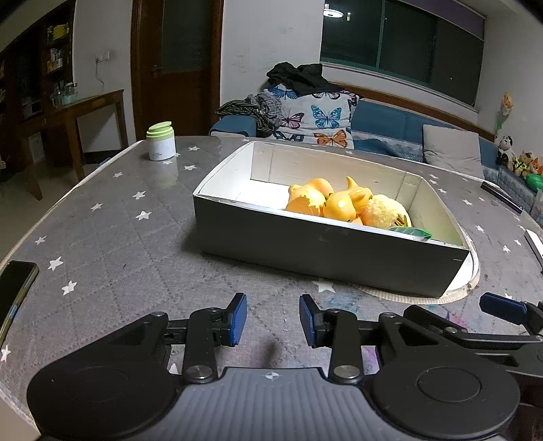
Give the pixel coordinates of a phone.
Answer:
(15, 292)

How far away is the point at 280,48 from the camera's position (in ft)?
5.071

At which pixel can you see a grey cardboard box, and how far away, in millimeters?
(305, 251), 231 millimeters

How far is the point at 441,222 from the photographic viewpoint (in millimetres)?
264

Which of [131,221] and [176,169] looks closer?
[131,221]

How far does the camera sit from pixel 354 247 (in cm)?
21.6

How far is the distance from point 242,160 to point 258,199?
0.201 ft

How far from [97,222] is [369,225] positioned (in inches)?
14.59

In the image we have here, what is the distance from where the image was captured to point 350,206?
26.4 cm

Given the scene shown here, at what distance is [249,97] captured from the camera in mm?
1473

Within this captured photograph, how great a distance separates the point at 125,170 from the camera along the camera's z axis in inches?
17.52

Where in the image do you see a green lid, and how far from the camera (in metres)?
[160,129], 0.454 metres

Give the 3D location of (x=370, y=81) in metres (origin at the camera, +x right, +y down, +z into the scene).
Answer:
(0.944, -1.527, 1.969)

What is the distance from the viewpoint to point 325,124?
4.961 feet

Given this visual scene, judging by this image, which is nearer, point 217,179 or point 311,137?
point 217,179

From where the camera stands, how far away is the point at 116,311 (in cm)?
19.8

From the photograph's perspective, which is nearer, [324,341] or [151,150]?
[324,341]

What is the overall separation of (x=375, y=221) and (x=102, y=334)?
30.7 centimetres

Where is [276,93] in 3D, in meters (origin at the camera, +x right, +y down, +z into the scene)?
(0.022, -0.973, 1.493)

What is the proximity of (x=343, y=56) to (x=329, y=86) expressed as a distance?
1.008 meters

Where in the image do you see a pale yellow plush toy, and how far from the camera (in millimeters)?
(384, 212), 269 millimeters
